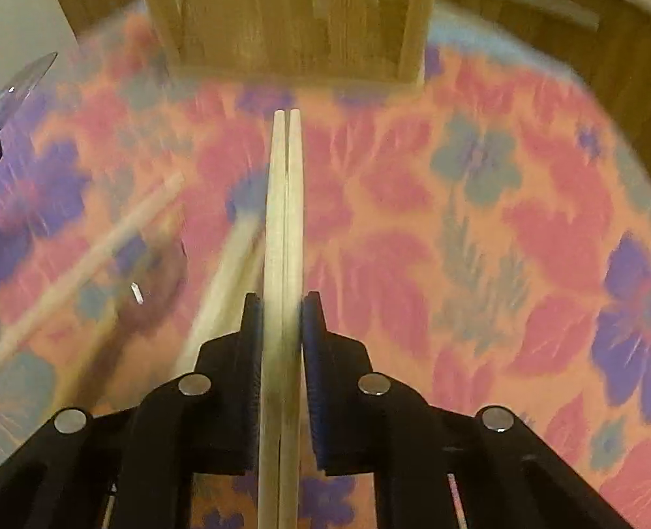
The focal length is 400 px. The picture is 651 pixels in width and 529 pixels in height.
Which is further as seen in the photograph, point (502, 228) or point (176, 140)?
point (176, 140)

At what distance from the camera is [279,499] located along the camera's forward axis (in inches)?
4.50

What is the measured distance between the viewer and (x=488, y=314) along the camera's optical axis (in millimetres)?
190

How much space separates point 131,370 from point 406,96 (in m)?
0.23

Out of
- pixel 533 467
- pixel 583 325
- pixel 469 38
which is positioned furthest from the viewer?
pixel 469 38

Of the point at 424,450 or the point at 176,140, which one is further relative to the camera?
the point at 176,140

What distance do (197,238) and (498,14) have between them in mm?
365

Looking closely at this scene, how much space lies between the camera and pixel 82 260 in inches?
7.92

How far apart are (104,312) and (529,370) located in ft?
0.72

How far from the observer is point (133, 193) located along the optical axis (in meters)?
0.22

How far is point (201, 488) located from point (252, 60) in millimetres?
249

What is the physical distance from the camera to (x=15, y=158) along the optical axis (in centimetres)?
23.3

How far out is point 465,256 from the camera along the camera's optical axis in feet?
0.66

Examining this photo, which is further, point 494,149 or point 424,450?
point 494,149

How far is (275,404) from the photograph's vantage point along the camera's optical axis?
12.1 centimetres

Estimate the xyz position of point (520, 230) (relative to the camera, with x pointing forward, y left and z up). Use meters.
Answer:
(0.207, -0.111, 0.016)

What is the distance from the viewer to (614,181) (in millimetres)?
220

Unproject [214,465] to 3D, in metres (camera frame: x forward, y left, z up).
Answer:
(0.070, 0.020, -0.040)

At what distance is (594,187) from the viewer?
0.22 m

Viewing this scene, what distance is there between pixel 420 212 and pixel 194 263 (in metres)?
0.12

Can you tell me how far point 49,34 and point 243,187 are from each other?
58.7 cm

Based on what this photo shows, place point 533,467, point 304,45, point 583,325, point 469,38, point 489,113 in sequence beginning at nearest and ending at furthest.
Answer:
1. point 533,467
2. point 583,325
3. point 304,45
4. point 489,113
5. point 469,38

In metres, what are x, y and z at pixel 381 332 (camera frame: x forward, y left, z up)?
(0.188, -0.027, -0.033)
